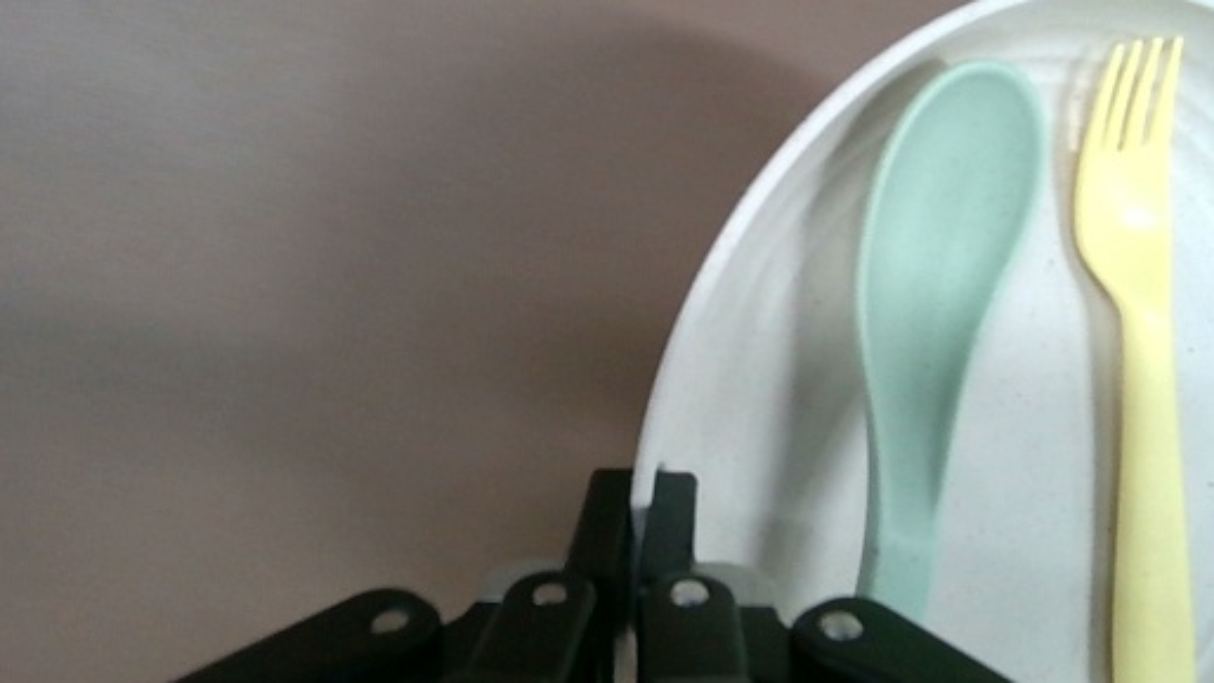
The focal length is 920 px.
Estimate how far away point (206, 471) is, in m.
0.259
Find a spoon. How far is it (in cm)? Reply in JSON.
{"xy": [962, 159], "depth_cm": 18.7}
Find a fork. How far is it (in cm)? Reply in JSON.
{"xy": [1125, 152], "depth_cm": 20.0}
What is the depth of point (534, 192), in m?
0.281
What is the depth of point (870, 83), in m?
0.168
